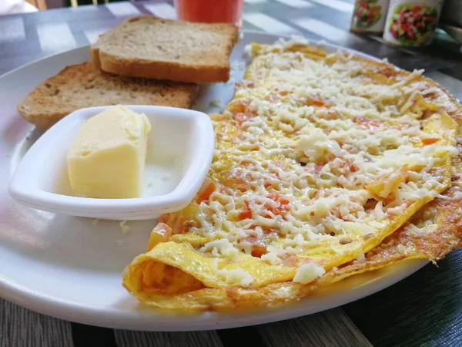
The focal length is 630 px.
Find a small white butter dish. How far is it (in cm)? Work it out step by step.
Location: (162, 166)
Opposite edges: (11, 184), (212, 152)
Apparent size = sqrt((212 - 11)^2 + (184 - 152)^2) = 204 px
Real size: about 8.2 cm
Depth = focal length * real size / apparent size = 630 * 8.2 / 204 = 25.3 cm
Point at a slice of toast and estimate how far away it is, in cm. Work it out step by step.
Location: (98, 93)
Opposite edges: (18, 104), (196, 87)
Apparent size = sqrt((196 - 18)^2 + (104 - 87)^2) = 179 px
Real size: about 9.4 cm
Depth = focal length * real size / apparent size = 630 * 9.4 / 179 = 33.1 cm
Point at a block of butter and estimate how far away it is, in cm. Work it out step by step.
Location: (109, 155)
Opposite edges: (90, 197), (130, 110)
Apparent size = sqrt((130 - 90)^2 + (197 - 110)^2) = 96 px
Real size: about 3.7 cm
Depth = focal length * real size / apparent size = 630 * 3.7 / 96 = 24.3 cm
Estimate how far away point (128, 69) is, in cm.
34.2
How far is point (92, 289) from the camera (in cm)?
20.4
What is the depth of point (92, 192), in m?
0.24
